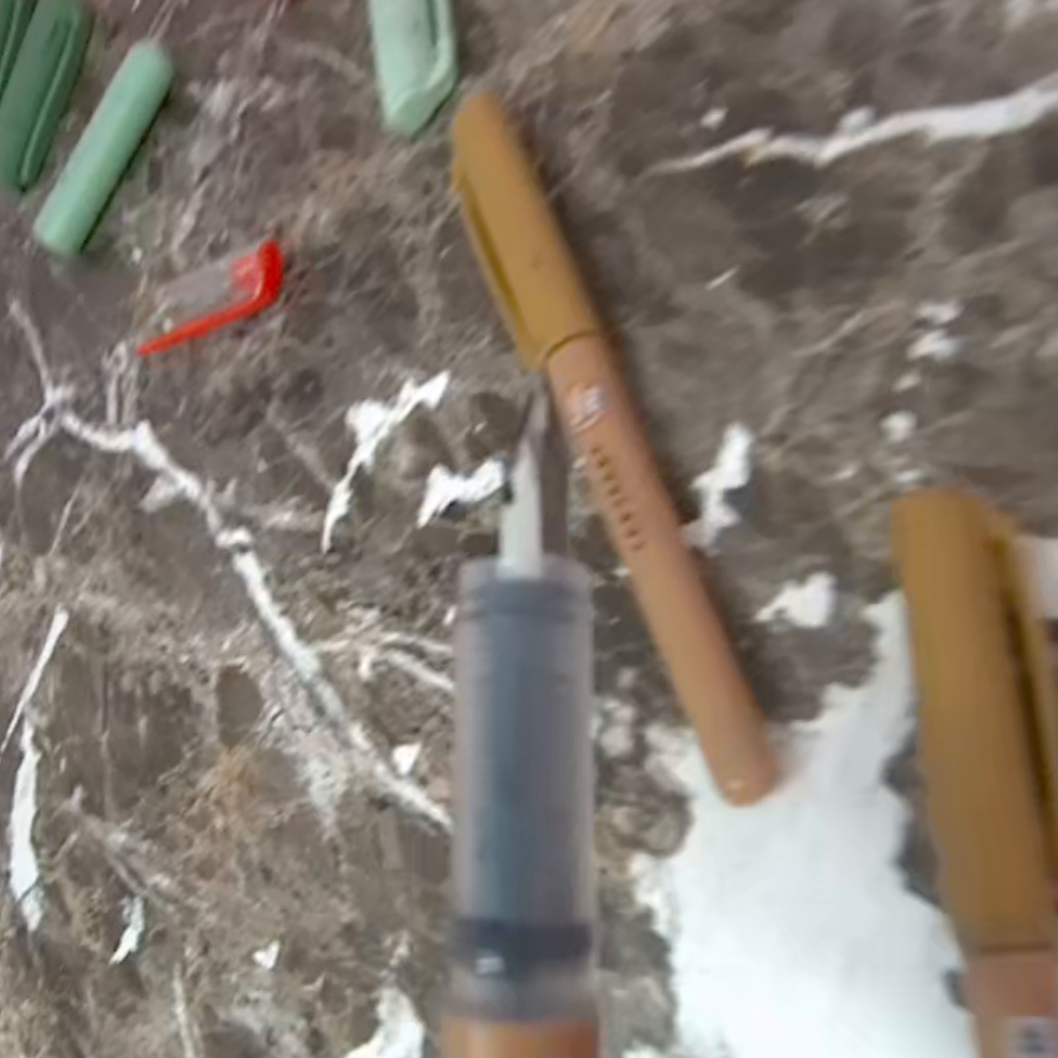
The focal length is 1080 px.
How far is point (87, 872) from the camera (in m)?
0.265
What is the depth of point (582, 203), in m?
0.208
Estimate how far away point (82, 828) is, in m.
0.270
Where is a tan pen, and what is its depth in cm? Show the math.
Position in the image: (511, 224)
Edge pixels: (460, 109), (761, 797)
Size in the image = √((761 - 460)² + (797 - 109)²) = 751 px
True size ≈ 13.5 cm
Distance from the camera = focal length · true size / size in the image = 1080 · 13.5 / 751 = 19.4 cm
